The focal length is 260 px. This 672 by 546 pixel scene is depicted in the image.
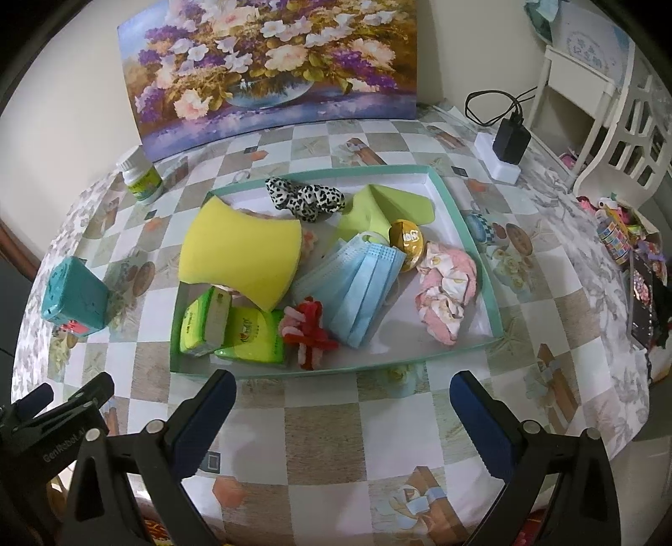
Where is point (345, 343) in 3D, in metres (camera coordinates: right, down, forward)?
(0.004, 0.040, 0.214)

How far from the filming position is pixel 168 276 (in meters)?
0.27

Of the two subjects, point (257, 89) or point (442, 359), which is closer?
point (442, 359)

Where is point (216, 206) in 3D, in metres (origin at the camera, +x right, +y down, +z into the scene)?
(-0.104, -0.076, 0.190)

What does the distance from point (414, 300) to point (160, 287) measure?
29.4cm

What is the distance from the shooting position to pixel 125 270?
0.920 feet

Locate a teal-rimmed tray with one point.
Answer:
[487, 273]

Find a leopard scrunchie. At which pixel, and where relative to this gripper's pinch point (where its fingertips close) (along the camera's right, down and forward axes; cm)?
(304,198), offset (-3.9, -13.9, 12.6)

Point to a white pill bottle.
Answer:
(140, 179)

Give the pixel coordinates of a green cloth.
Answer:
[386,208]

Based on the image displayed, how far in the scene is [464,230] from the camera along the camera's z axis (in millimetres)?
248

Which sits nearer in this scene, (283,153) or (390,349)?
(390,349)

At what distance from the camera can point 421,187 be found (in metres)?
0.31

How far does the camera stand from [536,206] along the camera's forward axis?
306mm

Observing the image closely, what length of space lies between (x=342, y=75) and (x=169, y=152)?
15.80 inches

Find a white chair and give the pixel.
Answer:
(621, 101)

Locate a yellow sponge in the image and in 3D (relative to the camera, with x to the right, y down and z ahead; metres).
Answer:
[239, 256], at (-0.078, -0.030, 0.187)

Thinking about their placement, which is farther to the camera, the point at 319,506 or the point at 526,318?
the point at 526,318

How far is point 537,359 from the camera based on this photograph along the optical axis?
20.6cm

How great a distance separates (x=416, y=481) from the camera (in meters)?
0.16

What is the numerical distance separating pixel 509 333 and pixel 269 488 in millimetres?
266

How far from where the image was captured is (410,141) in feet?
1.21

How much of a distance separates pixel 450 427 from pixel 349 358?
0.350ft
